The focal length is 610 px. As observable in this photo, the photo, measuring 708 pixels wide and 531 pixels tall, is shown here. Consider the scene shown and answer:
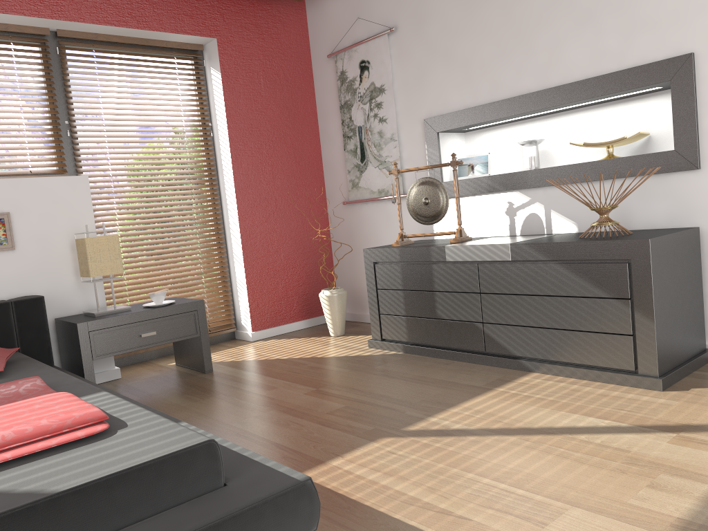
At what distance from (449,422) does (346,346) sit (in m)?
1.56

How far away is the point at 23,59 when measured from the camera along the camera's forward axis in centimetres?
362

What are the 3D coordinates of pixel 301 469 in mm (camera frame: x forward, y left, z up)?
(2037, 173, -679)

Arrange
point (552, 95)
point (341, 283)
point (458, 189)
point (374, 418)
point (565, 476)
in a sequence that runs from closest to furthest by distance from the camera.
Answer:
point (565, 476)
point (374, 418)
point (552, 95)
point (458, 189)
point (341, 283)

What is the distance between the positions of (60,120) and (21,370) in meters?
1.78

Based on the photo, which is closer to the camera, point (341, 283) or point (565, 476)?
point (565, 476)

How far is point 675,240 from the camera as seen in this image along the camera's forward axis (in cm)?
256

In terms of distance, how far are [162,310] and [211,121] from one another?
1.63 metres

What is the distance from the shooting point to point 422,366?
3.18m

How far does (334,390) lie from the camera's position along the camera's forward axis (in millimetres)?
2907

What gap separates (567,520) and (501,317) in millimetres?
1496

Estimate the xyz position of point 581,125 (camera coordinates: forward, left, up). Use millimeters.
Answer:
(3399, -1259, 776)

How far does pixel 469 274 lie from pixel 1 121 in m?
2.80

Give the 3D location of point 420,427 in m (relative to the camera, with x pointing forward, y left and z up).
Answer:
(2.31, -0.25, -0.61)

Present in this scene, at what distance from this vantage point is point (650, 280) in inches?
95.3

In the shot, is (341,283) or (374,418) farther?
(341,283)

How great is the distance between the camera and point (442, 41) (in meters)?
3.73

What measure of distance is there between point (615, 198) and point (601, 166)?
17 cm

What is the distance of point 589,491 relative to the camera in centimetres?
169

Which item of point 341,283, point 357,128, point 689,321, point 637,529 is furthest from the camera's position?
point 341,283

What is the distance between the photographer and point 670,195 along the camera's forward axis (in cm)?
285

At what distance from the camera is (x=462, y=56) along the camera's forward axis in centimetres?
363
